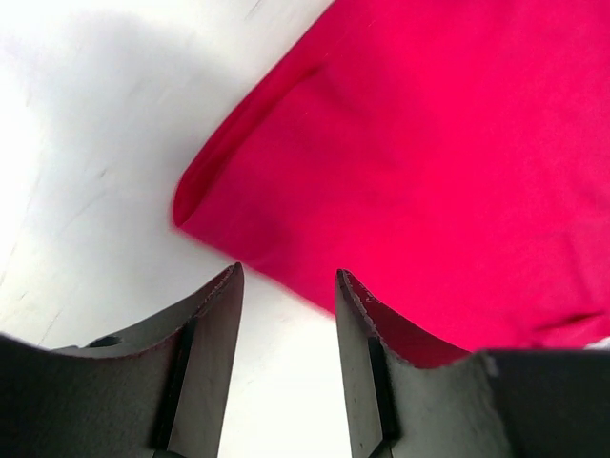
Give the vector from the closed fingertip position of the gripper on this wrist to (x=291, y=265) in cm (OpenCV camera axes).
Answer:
(-0.2, 0.4, 9.1)

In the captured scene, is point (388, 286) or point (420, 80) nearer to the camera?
point (420, 80)

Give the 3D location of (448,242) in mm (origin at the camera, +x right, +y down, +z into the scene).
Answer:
(119, 9, 306)

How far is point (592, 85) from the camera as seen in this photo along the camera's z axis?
0.31m

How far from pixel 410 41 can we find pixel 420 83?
26 mm

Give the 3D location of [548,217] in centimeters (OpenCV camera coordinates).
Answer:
(24.1, -1.4, 36.4)

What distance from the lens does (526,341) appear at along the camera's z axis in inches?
18.49

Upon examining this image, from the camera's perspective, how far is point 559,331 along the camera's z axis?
1.623ft

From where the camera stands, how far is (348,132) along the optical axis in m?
0.22

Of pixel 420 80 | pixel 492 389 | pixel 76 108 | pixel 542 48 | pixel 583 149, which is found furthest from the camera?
pixel 583 149

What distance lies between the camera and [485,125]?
0.27 metres

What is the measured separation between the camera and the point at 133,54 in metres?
0.15

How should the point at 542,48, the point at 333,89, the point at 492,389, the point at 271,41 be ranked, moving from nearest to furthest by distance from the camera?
the point at 492,389
the point at 271,41
the point at 333,89
the point at 542,48

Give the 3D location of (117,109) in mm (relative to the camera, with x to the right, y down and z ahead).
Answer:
(-80, -53, 160)

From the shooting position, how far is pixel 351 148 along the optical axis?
8.80 inches

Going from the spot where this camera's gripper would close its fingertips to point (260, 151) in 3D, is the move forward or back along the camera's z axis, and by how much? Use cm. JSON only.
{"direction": "forward", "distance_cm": 4.9}

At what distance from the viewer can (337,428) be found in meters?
0.35

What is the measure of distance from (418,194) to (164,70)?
182 millimetres

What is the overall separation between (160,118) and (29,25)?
0.06 meters

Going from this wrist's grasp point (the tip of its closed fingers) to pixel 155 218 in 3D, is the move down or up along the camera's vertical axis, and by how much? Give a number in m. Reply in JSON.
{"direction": "up", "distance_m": 0.024}

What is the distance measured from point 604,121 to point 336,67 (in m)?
0.30

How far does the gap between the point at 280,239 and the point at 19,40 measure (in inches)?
5.87

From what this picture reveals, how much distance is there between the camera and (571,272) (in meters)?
0.45

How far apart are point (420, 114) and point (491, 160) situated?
0.09 m

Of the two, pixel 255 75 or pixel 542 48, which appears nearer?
pixel 255 75

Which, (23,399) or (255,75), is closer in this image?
(23,399)

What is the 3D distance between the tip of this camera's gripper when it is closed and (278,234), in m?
0.08
